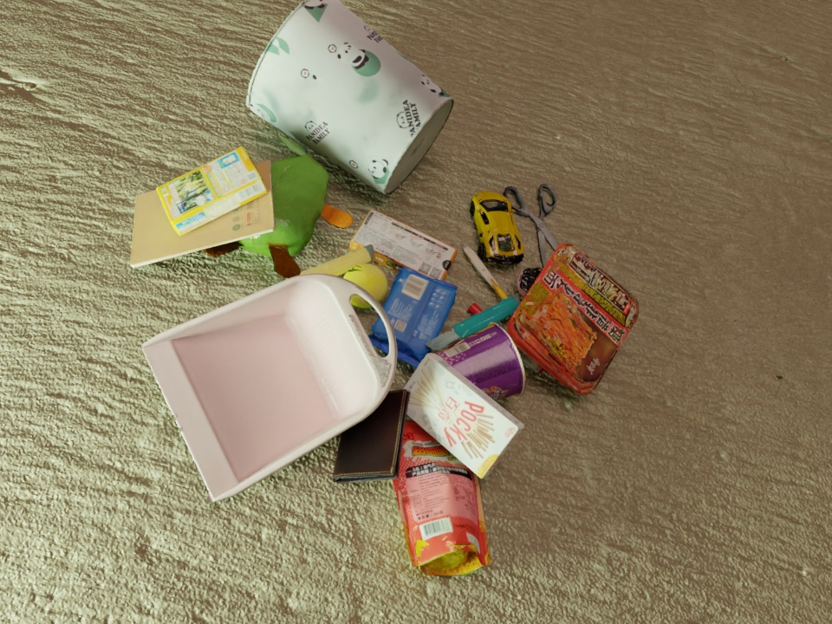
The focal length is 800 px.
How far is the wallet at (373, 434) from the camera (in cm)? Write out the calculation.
Edge pixels: (390, 391), (377, 479)
True size ≈ 11.6 cm
Size in the image = √((390 − 377)² + (479 − 391)²) = 89 px
Distance from the camera = focal length × true size ÷ size in the image = 800 × 11.6 ÷ 89 = 104.3 cm
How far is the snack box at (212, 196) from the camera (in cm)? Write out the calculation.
Edge pixels: (165, 213), (255, 168)
True size ≈ 14.2 cm
Size in the image = √((255 − 165)² + (213 − 168)²) = 101 px
Distance from the camera = focal length × true size ÷ size in the image = 800 × 14.2 ÷ 101 = 112.5 cm
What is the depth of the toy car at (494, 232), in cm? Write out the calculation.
Edge pixels: (489, 191), (503, 265)
True size ≈ 12.1 cm
Size in the image = √((503 − 489)² + (265 − 191)²) = 75 px
Distance from the camera = focal length × true size ÷ size in the image = 800 × 12.1 ÷ 75 = 129.1 cm
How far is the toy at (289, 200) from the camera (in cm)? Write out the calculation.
Edge pixels: (286, 136), (210, 256)
True size ≈ 21.0 cm
Size in the image = √((286 − 210)² + (256 − 136)²) = 142 px
Distance from the camera = focal length × true size ÷ size in the image = 800 × 21.0 ÷ 142 = 118.3 cm
